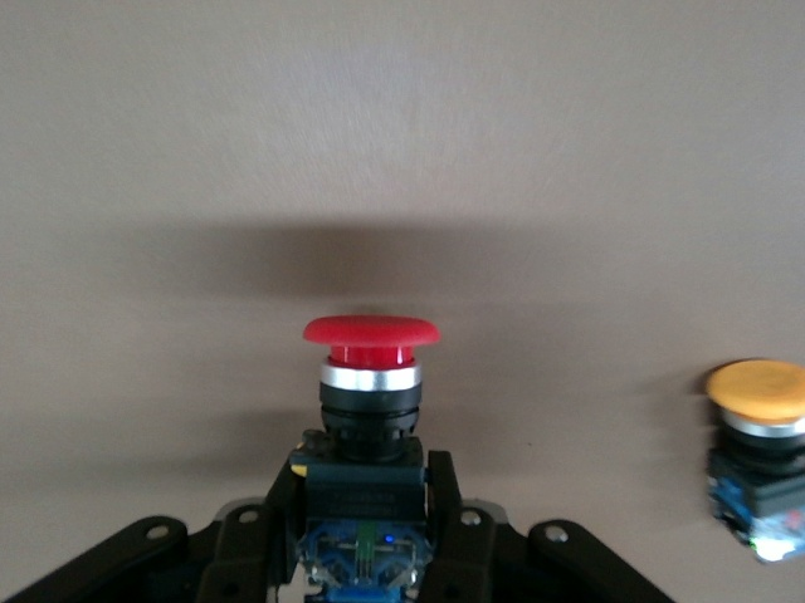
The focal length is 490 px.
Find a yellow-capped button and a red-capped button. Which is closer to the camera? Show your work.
Yellow-capped button: pixel (764, 390), depth ≈ 19.5 cm
Red-capped button: pixel (372, 342), depth ≈ 13.7 cm
Depths: 13.7 < 19.5
Closer to the camera: red-capped button
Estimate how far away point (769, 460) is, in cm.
20.0
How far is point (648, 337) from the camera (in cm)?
20.7
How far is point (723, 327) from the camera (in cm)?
20.9
